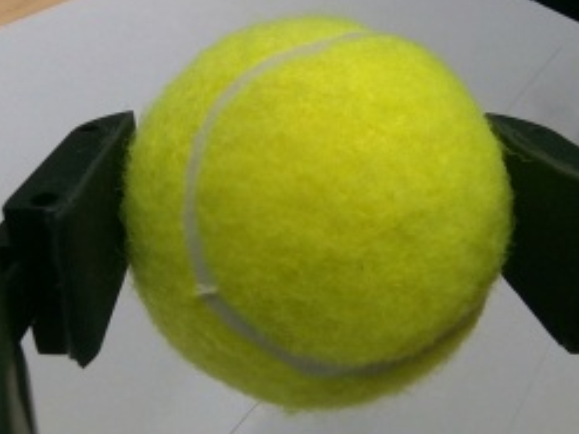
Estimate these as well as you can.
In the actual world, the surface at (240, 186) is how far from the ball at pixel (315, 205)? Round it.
1 cm.
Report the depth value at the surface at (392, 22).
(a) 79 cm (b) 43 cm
(b) 43 cm
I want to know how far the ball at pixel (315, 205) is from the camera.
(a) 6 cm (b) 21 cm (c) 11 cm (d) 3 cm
(a) 6 cm
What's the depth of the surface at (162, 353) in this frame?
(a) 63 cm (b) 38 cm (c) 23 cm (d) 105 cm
(c) 23 cm
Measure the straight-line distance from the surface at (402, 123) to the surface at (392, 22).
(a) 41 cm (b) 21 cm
(a) 41 cm
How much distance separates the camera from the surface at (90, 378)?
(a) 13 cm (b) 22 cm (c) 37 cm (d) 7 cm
(b) 22 cm
